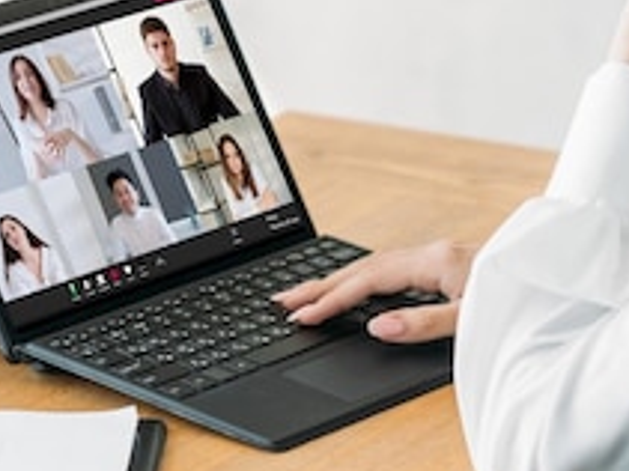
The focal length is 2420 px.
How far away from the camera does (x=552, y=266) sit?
1419 millimetres

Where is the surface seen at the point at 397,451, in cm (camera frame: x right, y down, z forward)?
(5, 13, 146)

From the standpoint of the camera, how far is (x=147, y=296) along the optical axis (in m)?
1.65

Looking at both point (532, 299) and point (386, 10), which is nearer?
point (532, 299)

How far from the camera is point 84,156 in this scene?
65.1 inches

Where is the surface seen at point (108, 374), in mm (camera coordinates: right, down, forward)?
(-131, 88, 1536)

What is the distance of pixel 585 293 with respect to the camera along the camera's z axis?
1.40m

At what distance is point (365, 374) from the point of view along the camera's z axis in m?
1.55

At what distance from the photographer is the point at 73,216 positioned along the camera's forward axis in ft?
5.36

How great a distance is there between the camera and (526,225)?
1.43 m

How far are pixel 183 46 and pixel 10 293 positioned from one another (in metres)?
0.24

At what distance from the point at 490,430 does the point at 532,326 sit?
0.22ft

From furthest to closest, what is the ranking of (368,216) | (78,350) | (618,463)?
(368,216), (78,350), (618,463)

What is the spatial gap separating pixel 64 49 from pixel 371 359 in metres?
0.31

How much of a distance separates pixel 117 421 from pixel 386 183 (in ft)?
1.64

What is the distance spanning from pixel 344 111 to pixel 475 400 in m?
2.13

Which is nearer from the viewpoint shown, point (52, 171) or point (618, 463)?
point (618, 463)

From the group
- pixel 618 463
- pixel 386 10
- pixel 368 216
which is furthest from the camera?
pixel 386 10

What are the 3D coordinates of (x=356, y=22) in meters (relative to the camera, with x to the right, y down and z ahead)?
(0.06, -0.31, 3.47)

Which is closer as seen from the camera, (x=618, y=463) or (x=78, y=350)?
(x=618, y=463)

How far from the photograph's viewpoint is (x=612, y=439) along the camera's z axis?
1310 mm

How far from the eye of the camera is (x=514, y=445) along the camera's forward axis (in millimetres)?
1350

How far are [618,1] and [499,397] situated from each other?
6.11 feet
